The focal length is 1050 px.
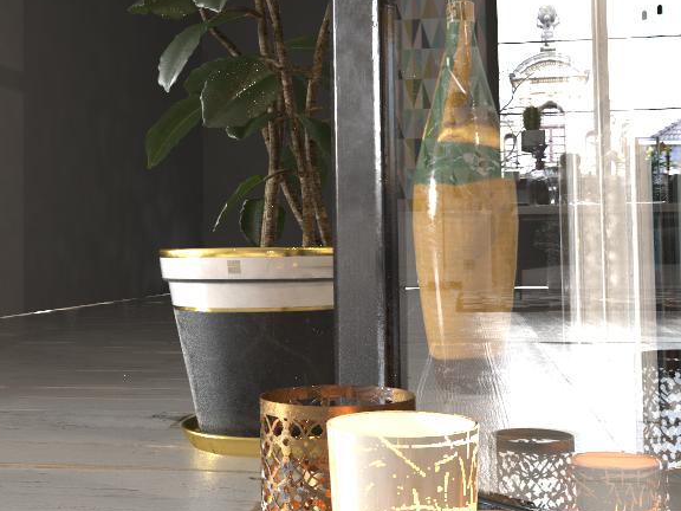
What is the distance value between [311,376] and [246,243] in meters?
6.75

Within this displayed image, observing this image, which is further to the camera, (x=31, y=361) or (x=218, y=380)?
(x=31, y=361)

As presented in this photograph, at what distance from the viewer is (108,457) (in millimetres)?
1489

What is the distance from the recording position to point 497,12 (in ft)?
2.96

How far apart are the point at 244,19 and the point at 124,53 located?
194cm

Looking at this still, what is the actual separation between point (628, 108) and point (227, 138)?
7.54 meters

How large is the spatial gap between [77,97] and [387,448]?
17.9 ft

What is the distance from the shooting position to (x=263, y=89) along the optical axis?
149 centimetres

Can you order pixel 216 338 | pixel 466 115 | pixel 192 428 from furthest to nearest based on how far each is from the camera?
pixel 192 428
pixel 216 338
pixel 466 115

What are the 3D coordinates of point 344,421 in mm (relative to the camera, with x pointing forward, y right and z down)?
(589, 2, 92)

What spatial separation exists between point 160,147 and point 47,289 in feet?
12.4

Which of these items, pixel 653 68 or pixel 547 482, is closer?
pixel 653 68

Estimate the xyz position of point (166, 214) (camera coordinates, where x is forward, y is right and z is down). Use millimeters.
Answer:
(7275, -1223, -286)

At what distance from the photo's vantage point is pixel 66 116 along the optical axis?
554 cm

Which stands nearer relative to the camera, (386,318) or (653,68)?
(653,68)

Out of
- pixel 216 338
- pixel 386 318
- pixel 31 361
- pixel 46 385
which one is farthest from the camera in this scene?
pixel 31 361

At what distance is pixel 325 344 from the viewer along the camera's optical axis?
4.91 feet

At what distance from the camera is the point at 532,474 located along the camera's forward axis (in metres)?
0.88

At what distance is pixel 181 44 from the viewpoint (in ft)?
5.03

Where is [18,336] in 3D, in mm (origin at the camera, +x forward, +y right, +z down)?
(3679, -1144, 288)

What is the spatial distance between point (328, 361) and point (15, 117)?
3844 mm

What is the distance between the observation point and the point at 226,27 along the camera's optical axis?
8207 mm

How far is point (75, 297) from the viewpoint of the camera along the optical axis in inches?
223
